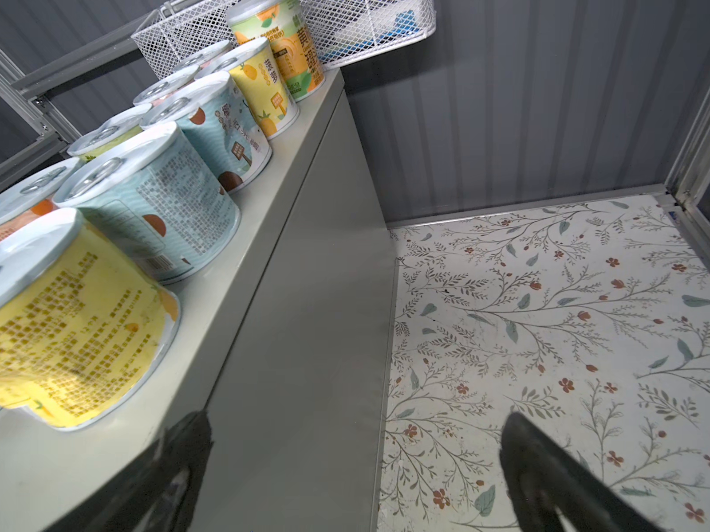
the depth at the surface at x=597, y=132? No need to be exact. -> The depth is 0.50 m.
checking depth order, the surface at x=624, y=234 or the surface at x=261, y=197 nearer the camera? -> The closer one is the surface at x=261, y=197.
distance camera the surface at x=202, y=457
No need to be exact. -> It's 0.09 m away.
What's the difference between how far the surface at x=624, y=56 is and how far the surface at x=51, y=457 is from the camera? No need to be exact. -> Depth difference is 0.29 m.
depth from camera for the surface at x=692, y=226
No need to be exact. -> Estimated at 0.48 m.
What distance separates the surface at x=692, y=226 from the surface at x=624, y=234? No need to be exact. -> 0.10 m or so.
